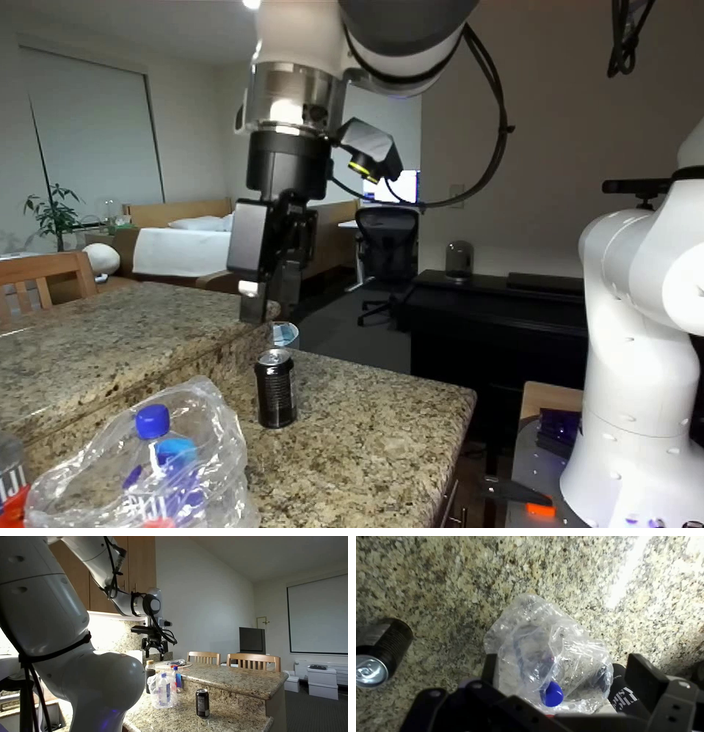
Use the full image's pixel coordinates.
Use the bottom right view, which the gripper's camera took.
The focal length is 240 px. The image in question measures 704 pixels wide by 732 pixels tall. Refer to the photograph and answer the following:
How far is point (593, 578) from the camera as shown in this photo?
441mm

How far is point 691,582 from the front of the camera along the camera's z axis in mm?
483

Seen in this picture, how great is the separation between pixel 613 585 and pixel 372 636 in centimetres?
41.4

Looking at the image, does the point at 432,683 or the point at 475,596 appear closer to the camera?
the point at 475,596

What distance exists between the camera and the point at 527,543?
392 millimetres

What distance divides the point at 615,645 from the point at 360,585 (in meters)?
0.490

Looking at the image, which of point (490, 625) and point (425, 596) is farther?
point (490, 625)

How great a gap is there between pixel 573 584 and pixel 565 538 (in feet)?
0.266

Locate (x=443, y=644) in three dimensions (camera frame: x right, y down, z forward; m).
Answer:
(-0.165, 0.020, 0.441)

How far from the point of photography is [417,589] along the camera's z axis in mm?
389

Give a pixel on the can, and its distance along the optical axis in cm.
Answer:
(393, 643), 34.4 cm

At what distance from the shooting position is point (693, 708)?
0.092 m

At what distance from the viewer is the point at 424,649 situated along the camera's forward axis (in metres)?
0.438

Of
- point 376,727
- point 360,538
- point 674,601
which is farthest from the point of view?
point 674,601

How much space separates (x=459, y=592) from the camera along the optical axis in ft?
1.327

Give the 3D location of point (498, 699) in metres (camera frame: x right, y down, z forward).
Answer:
(-0.014, 0.028, 0.099)

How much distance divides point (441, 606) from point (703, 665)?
1.914 feet

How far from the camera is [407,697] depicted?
1.565 ft
